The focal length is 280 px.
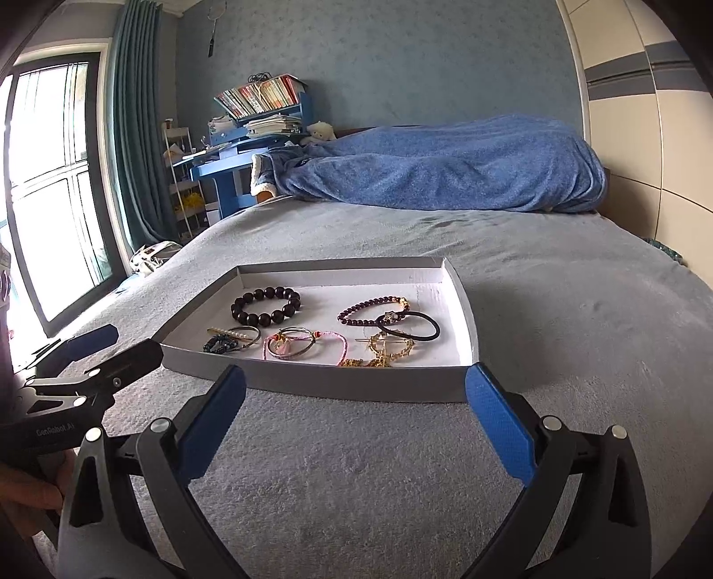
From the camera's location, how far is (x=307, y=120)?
148.2 cm

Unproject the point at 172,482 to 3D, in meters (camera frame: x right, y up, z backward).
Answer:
(-0.043, -0.045, -0.042)

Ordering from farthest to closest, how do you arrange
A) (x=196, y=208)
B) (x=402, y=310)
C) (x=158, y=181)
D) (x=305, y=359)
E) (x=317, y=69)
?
(x=196, y=208) → (x=158, y=181) → (x=317, y=69) → (x=402, y=310) → (x=305, y=359)

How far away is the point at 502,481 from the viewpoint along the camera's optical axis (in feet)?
0.375

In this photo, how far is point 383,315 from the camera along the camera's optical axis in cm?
26.8

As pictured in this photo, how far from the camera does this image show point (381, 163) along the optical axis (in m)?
0.948

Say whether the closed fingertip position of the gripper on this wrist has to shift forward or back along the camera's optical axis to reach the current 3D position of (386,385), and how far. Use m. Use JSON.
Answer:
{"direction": "forward", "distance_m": 0.047}

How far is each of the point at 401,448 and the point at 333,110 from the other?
1.893 metres

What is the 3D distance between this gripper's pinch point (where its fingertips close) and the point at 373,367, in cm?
4.4

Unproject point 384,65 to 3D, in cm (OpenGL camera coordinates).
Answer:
(20.0, 146.4, -131.5)

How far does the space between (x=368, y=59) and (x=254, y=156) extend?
1.140 meters

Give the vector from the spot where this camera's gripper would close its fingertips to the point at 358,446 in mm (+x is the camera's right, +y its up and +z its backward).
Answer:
(2, -62, -27)

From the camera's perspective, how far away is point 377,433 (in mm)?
164

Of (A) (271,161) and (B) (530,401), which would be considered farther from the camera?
(A) (271,161)

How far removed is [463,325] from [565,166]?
2.814 ft

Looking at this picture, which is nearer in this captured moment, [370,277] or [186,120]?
[370,277]

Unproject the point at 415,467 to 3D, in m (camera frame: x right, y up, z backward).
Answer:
(0.037, -0.105, -0.137)

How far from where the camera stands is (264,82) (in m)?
1.328

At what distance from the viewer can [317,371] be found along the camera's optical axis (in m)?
0.178

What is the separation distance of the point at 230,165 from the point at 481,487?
1.752 metres

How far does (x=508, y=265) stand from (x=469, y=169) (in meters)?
0.621

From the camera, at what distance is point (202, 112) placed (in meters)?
1.627

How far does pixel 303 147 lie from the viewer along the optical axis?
1277 mm

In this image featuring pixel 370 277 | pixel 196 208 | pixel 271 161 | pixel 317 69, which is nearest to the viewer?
pixel 370 277

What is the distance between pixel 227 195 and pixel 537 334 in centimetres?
206.2

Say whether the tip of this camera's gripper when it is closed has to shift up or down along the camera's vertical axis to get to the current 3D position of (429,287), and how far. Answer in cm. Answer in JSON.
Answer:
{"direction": "up", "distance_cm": 4.3}

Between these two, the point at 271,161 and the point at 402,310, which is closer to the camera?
the point at 402,310
